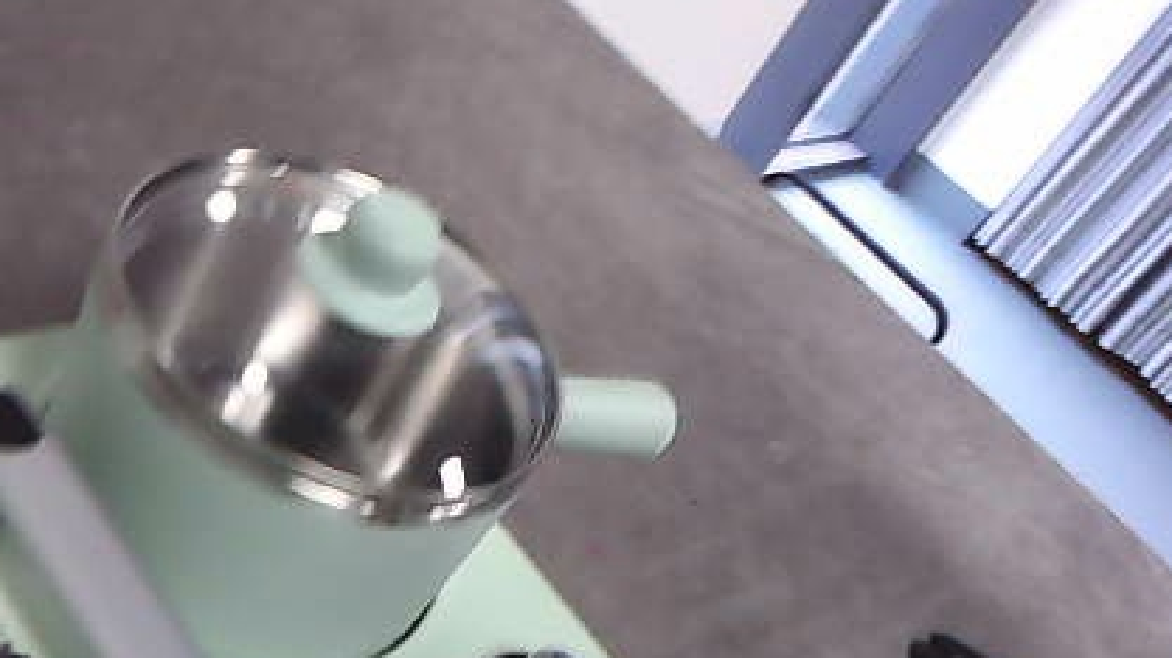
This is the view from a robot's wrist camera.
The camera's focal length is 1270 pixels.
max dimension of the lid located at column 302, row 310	15 cm
